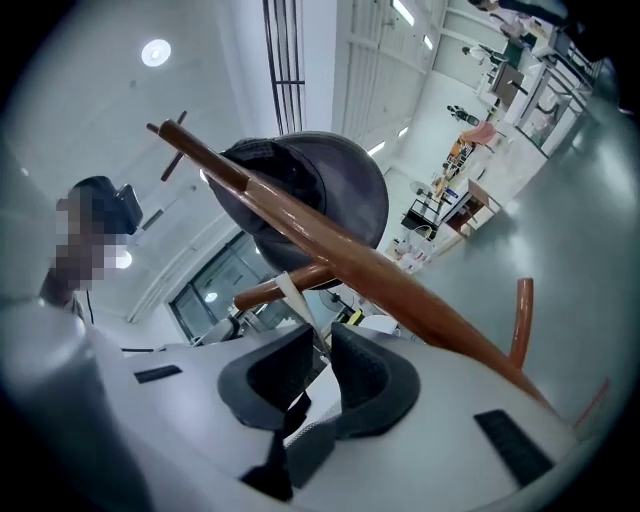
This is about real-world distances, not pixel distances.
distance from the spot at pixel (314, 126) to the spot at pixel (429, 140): 18 ft.
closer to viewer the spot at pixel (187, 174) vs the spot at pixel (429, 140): The spot at pixel (187, 174).
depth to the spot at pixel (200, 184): 11 ft.
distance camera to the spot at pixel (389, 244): 13 ft.
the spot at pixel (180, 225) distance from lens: 11 ft.
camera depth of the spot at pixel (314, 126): 6 ft.
